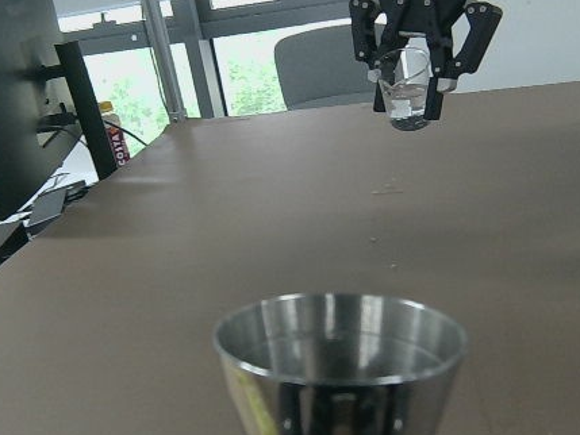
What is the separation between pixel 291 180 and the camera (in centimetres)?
94.8

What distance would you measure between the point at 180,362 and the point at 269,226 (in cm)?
28.0

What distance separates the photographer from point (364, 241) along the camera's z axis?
72.7cm

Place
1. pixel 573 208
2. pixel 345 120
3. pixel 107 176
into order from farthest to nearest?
pixel 345 120
pixel 107 176
pixel 573 208

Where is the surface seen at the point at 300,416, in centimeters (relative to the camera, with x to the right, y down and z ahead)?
(0.2, 3.3, 10.5)

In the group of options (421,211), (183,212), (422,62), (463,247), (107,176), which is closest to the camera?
(422,62)

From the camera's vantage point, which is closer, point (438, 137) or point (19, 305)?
point (19, 305)

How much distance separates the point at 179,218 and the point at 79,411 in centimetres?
39.4

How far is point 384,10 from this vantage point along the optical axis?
1.902 feet

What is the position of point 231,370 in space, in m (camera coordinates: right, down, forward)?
(-0.011, 0.028, 0.115)

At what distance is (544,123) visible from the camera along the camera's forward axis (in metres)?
1.016

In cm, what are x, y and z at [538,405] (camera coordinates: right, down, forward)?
(17.6, 13.4, 44.7)

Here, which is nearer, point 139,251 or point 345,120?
point 139,251

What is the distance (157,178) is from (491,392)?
2.358ft

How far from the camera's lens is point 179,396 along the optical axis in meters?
0.518

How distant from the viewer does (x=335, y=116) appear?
1.241 m

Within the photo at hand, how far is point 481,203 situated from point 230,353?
697 mm

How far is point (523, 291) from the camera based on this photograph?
23.03 inches

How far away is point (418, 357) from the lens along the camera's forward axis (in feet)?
0.415

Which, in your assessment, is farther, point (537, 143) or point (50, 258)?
point (537, 143)

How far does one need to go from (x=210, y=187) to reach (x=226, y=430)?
1.806ft

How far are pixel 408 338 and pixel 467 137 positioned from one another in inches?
36.63

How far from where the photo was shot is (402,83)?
0.574m
